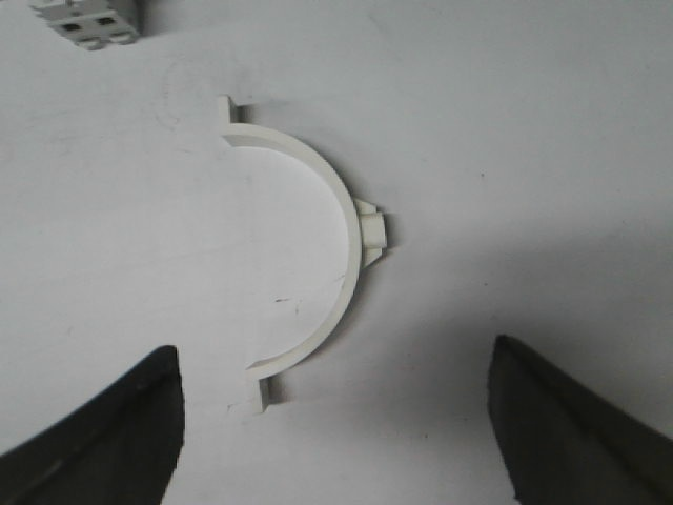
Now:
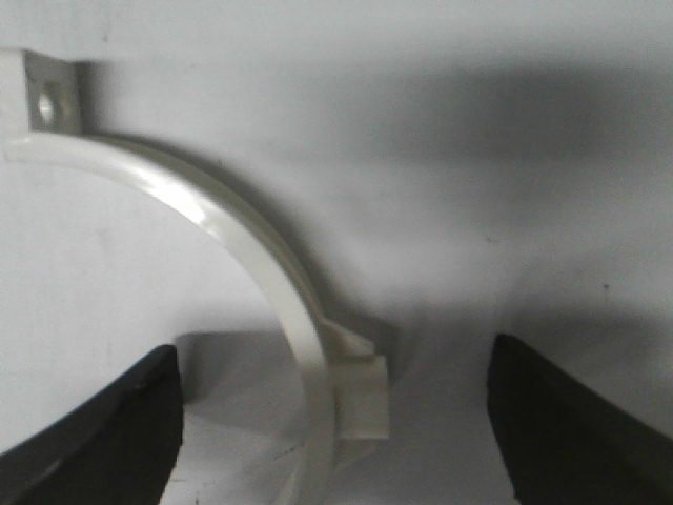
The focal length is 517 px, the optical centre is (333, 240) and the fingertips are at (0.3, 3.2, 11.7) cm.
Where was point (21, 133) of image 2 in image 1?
[227, 123]
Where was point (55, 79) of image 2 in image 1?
[233, 110]
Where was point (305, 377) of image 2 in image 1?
[348, 222]
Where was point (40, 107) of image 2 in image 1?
[232, 116]
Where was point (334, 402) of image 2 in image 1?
[361, 232]
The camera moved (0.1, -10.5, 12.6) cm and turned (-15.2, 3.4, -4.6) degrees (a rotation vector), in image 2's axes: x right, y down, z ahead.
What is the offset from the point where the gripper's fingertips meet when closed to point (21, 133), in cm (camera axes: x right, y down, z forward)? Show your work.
Same point in image 1: (227, 123)
Lens distortion: small
Corrected for the turn = (227, 123) rotated by (15.2, -3.4, 4.6) degrees = (198, -48)
Disparity in y = -48 - 133 = -181 px
Pixels from centre = -48 - 240 = -288 px
Depth = (focal length * move down - pixels from centre * move ahead) / disparity = (517 * (-10.5) - (-288) * 12.6) / (-181) = (-5428.5 - (-3628.8)) / (-181) = -1799.7 / (-181) = 9.9 cm
Right of the camera = (x - centre x) * depth / focal length = (21 - 333) * 9.9 / 517 = -6.0 cm
Down from the camera = (y - centre y) * depth / focal length = (133 - 240) * 9.9 / 517 = -2.0 cm
Offset = (right, down, depth) - fingertips = (-6.0, -2.0, 9.9) - (0.3, 3.2, 11.7) = (-6.3, -5.2, -1.8) cm
Would the fingertips close on that exact spot? no
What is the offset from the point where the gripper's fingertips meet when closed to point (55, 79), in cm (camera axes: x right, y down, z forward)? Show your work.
Same point in image 1: (233, 110)
Lens distortion: small
Corrected for the turn = (233, 110) rotated by (15.2, -3.4, 4.6) degrees = (205, -64)
Disparity in x = 205 - 55 = 150 px
Pixels from centre = 205 - 333 = -128 px
Depth = (focal length * move right - pixels from centre * move ahead) / disparity = (517 * 0.1 - (-128) * 12.6) / 150 = (51.7 - (-1612.8)) / 150 = 1664.5 / 150 = 11.1 cm
Right of the camera = (x - centre x) * depth / focal length = (55 - 333) * 11.1 / 517 = -6.0 cm
Down from the camera = (y - centre y) * depth / focal length = (79 - 240) * 11.1 / 517 = -3.5 cm
Offset = (right, down, depth) - fingertips = (-6.0, -3.5, 11.1) - (0.3, 3.2, 11.7) = (-6.3, -6.7, -0.6) cm
Would the fingertips close on that exact spot? no
